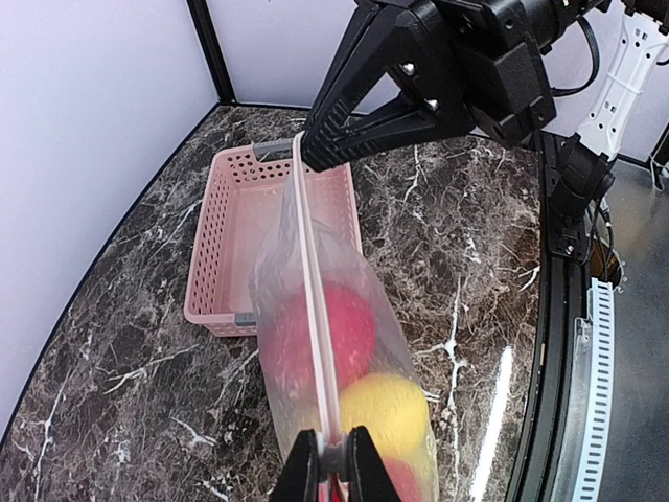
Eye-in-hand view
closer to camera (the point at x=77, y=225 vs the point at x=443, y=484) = the point at x=443, y=484
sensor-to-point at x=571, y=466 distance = 0.298 meters
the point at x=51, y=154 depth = 0.448 meters
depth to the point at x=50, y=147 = 0.442 meters
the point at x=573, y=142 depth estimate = 0.386 meters
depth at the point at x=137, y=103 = 0.590 meters
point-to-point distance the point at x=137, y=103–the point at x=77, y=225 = 0.260 meters
